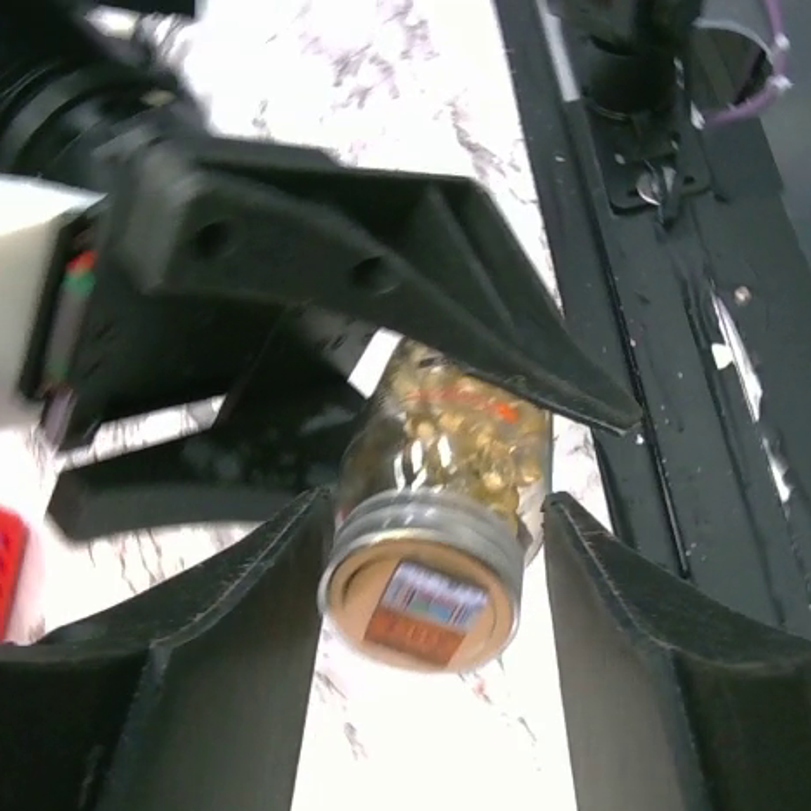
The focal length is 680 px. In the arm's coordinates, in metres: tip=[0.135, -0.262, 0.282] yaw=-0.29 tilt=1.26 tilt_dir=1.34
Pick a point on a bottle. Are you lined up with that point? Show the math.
Bottle: at (445, 478)
Where the gripper would land if it went straight down: (437, 510)
Error right in the picture ≈ 0.004 m
Error up in the picture ≈ 0.003 m
Picture right, in the arm's axes = (cos(yaw), sin(yaw)) = (cos(-0.29), sin(-0.29)) = (0.958, -0.286)
Picture up, in the arm's axes = (-sin(yaw), cos(yaw)) = (0.286, 0.958)
Move = error right × picture right + error up × picture up = 0.004 × (0.958, -0.286) + 0.003 × (0.286, 0.958) = (0.005, 0.002) m
Goal = tip + move = (0.135, -0.262) + (0.005, 0.002) = (0.140, -0.260) m
Length of the move = √(0.005² + 0.002²) = 0.005 m
Lined up (within 0.02 m)? 0.005 < 0.02, so yes
